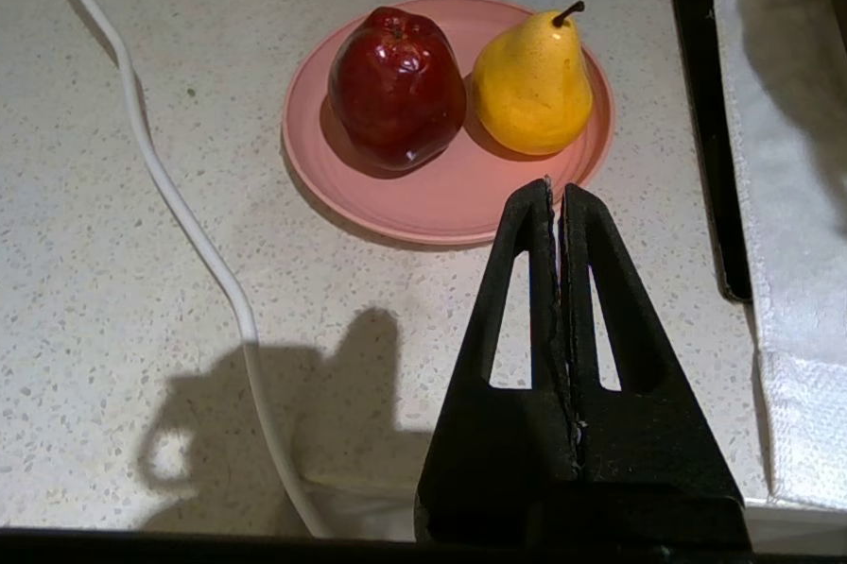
Input: The yellow pear — how wide is it in reality?
Output: 2.4 in
Input: Width of the red apple please.
Output: 2.5 in
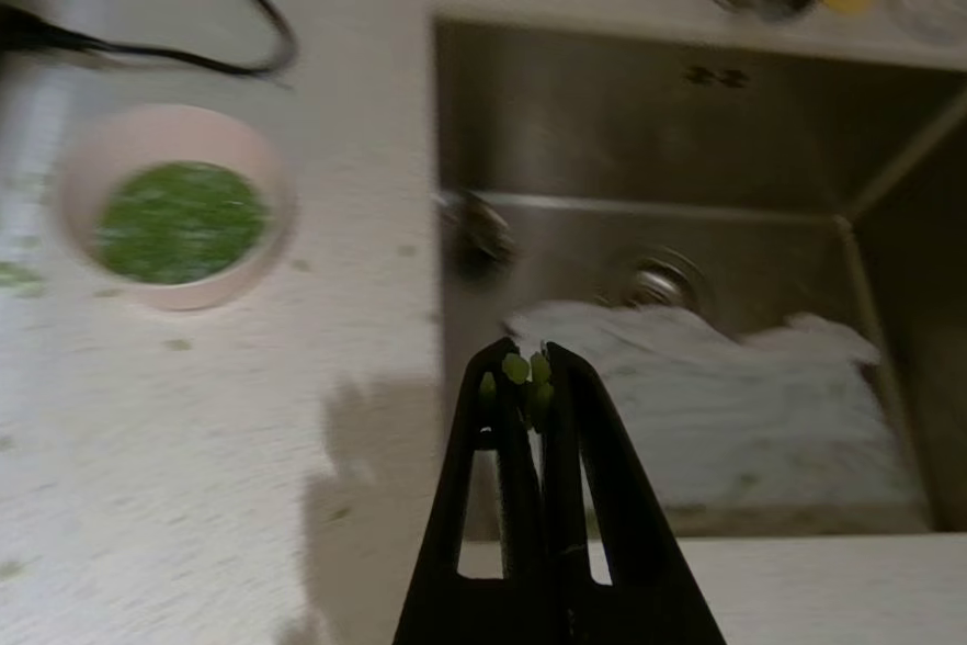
Input: The bowl at (150,135) — how wide is it in reality?
Output: 4.9 in
